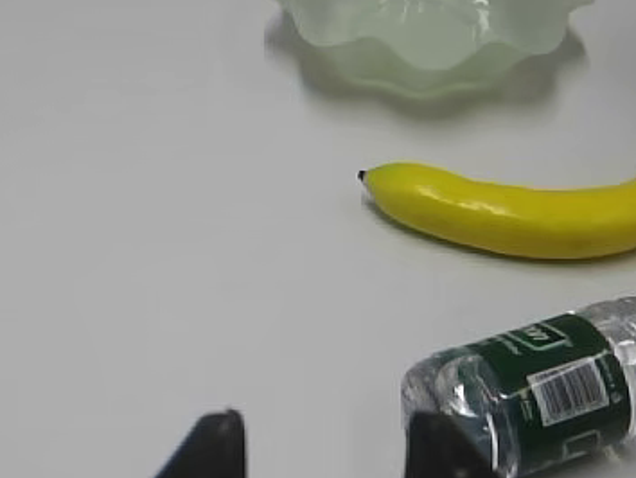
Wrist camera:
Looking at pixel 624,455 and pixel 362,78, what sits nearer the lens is pixel 624,455.
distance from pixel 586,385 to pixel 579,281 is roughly 12 cm
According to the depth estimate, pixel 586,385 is 36 cm from the camera.
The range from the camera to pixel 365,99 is 57 cm.
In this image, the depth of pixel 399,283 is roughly 46 cm.
